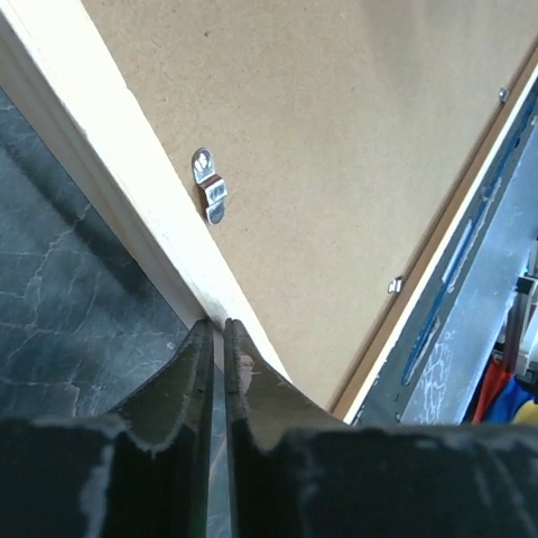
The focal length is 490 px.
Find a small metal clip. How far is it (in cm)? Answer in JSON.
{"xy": [211, 184], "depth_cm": 14.7}
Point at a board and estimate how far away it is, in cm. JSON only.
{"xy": [333, 95], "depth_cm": 18.7}
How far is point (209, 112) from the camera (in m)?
0.140
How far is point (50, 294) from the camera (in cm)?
12.3
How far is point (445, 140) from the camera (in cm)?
30.2
